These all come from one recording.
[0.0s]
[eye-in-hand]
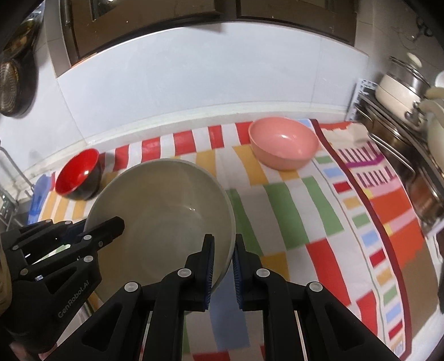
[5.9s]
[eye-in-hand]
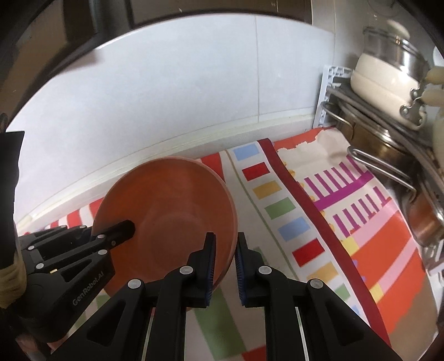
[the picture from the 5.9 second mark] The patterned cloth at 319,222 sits 195 mm from the camera.
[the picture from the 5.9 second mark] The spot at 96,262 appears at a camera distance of 74 mm.
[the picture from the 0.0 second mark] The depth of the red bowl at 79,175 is 272 mm.
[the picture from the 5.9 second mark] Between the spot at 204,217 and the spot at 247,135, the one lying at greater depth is the spot at 247,135.
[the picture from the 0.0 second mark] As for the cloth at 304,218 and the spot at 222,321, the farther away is the cloth at 304,218.
